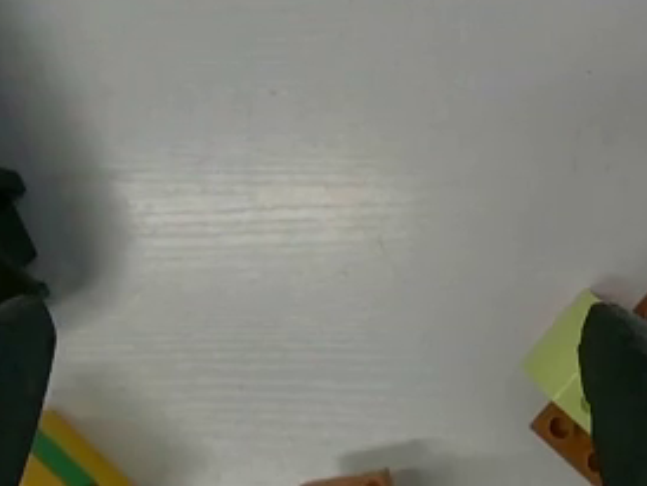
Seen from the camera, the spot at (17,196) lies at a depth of 40.3 centimeters.
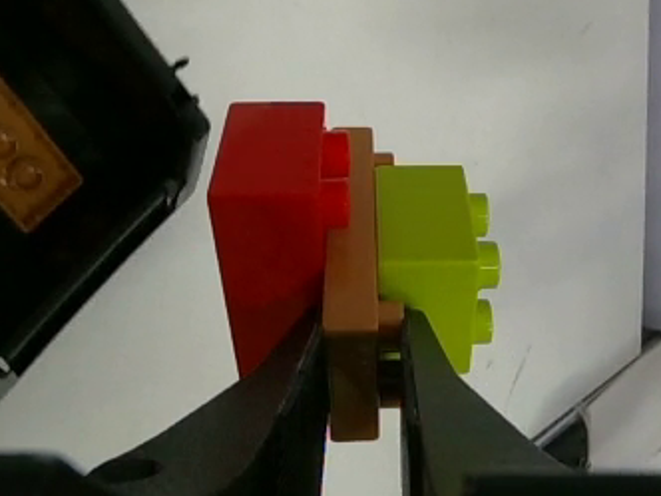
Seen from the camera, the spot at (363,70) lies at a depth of 44.8 centimeters.
